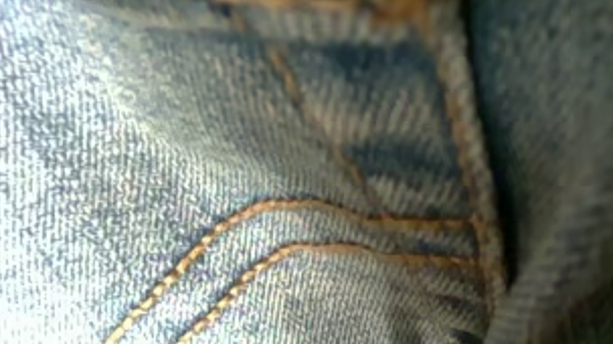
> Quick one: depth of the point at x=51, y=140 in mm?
95 millimetres
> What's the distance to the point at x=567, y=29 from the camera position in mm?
59 millimetres
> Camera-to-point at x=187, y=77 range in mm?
82 millimetres
